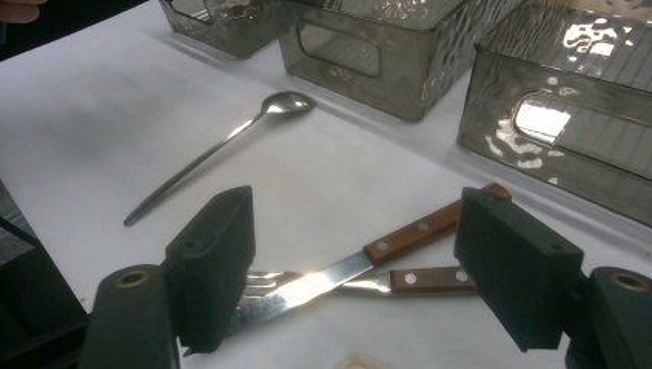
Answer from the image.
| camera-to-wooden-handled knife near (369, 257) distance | 18.9 centimetres |
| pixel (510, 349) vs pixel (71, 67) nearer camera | pixel (510, 349) |
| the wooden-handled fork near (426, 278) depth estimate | 17.7 centimetres |
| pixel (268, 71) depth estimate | 34.2 centimetres |
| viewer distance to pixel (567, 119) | 24.9 centimetres |
